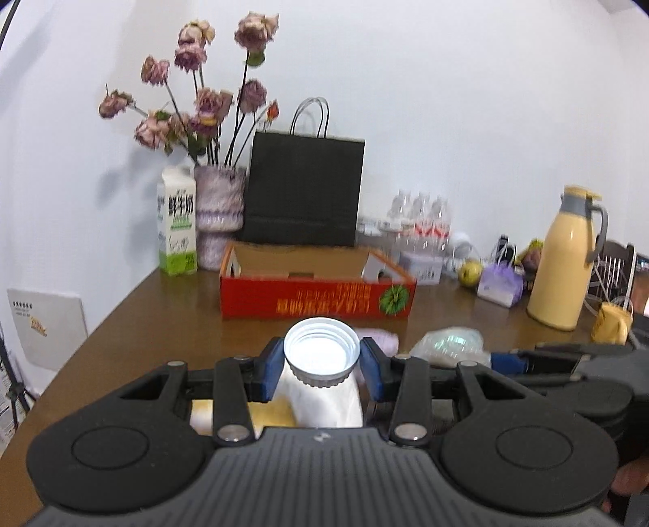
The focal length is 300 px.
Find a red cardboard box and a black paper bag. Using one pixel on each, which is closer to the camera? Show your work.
Red cardboard box: pixel (264, 280), depth ≈ 44.3 cm
Black paper bag: pixel (303, 189), depth ≈ 65.7 cm
Compare the depths: 44.3 < 65.7
Closer to the camera: red cardboard box
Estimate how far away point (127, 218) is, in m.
0.702
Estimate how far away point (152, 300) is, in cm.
48.0
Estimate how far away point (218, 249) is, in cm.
66.2
